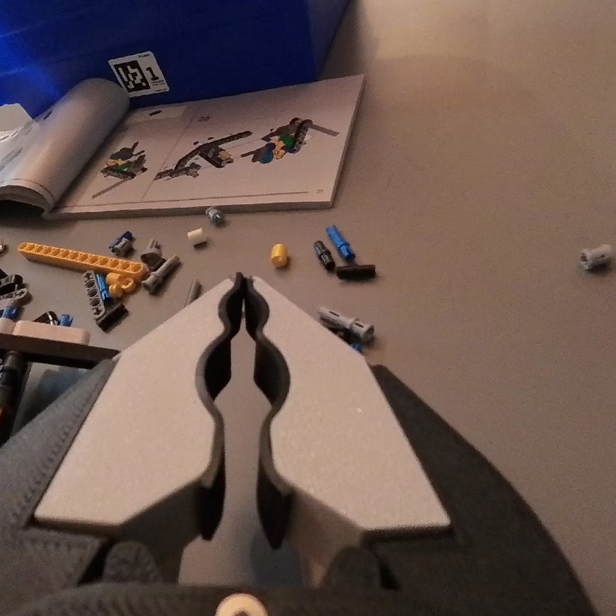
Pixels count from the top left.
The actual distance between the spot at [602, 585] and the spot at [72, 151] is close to 339 millimeters.
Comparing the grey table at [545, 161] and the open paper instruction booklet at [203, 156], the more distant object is the open paper instruction booklet.
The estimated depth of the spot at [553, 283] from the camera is 177 millimeters.
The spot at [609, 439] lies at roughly 140 millimeters from the camera.
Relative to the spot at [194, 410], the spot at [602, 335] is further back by 81 millimeters.
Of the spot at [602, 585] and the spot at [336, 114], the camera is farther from the spot at [336, 114].
